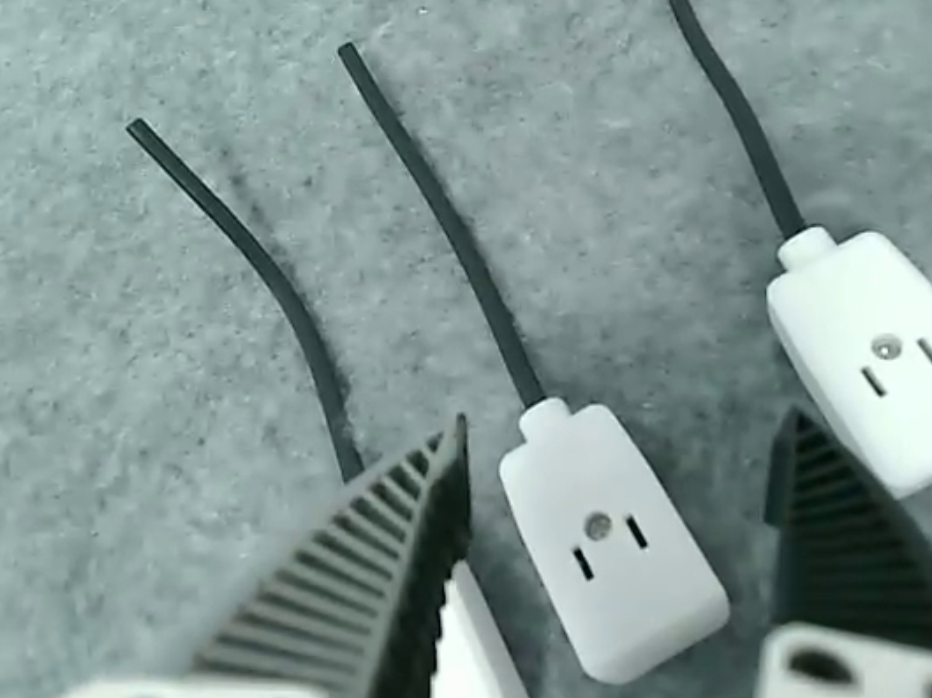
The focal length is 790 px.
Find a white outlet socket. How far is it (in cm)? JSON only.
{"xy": [612, 542], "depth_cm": 15.7}
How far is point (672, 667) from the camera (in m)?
0.163
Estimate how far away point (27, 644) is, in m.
0.202
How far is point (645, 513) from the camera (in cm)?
15.7
